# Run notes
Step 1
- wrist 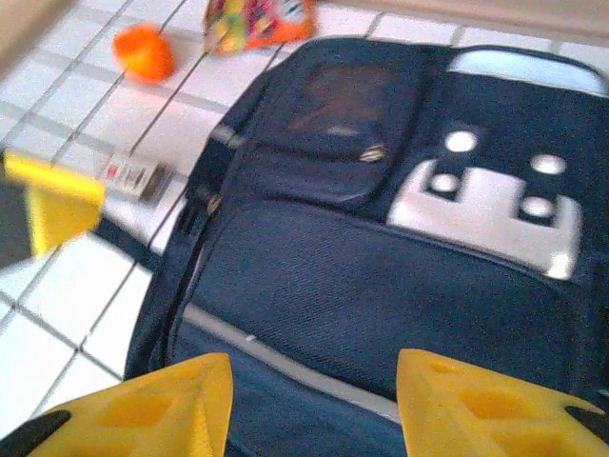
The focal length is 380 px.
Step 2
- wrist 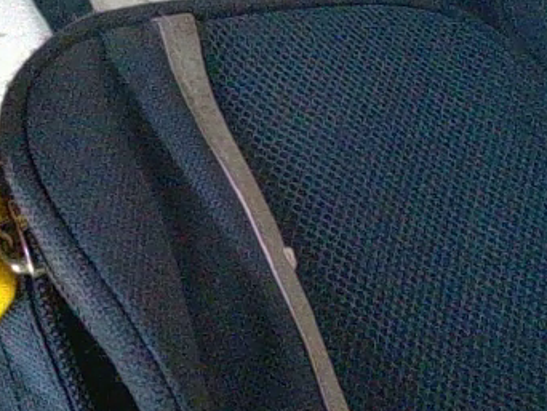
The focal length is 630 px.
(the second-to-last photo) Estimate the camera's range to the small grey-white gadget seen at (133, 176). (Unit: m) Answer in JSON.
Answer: {"answer_m": 0.420}
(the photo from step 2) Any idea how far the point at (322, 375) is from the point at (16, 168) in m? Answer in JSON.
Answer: {"answer_m": 0.065}
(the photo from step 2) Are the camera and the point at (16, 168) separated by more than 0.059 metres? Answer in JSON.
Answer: {"answer": true}
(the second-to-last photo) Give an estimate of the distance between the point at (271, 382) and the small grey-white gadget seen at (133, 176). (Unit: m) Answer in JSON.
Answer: {"answer_m": 0.300}
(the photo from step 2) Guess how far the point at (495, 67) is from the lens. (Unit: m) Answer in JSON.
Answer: {"answer_m": 0.174}
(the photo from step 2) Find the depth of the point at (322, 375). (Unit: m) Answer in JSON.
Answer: {"answer_m": 0.117}
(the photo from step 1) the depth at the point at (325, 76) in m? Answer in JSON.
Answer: {"answer_m": 0.338}
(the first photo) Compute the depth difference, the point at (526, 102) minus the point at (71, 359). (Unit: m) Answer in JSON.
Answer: {"answer_m": -0.076}
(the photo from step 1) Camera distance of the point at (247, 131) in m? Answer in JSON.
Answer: {"answer_m": 0.338}
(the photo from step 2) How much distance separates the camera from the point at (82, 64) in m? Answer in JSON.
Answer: {"answer_m": 0.119}
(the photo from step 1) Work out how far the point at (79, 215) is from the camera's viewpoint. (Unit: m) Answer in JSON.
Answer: {"answer_m": 0.192}
